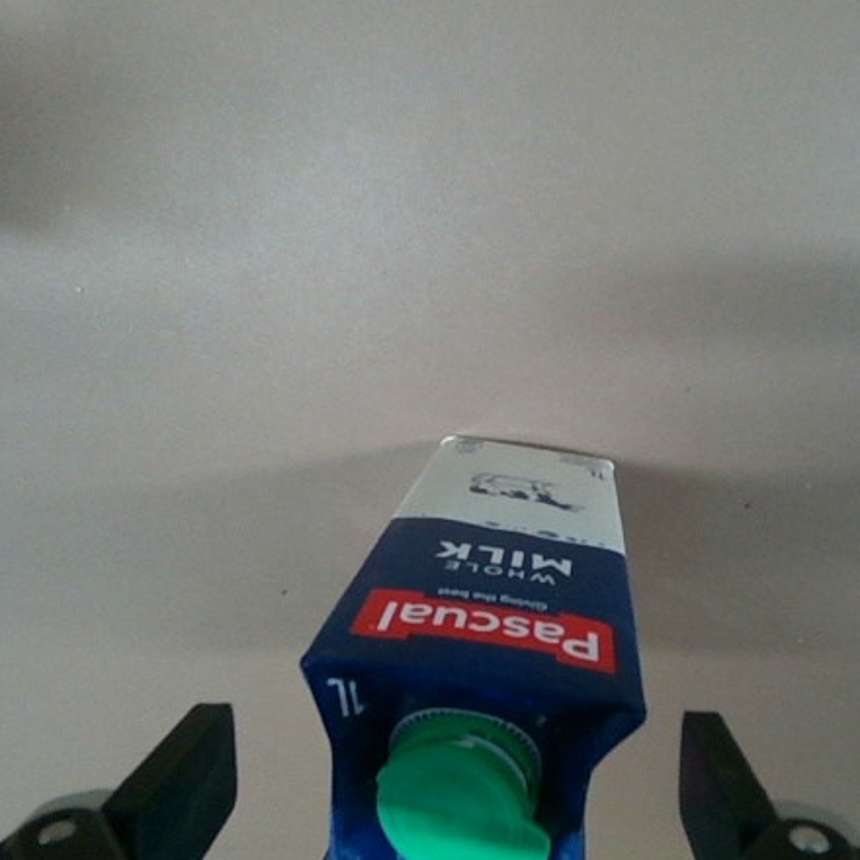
The milk carton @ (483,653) sideways from the fingers: how far, in inches? Answer in JSON. Count right as positive. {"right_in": 0.2}
Current distance from fingertips to the green screw cap, in inches? Answer in JSON. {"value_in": 0.8}
Which way, up or down in its own camera frame, should the end effector shift to point directly at the milk carton? Answer in JSON. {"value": "up"}
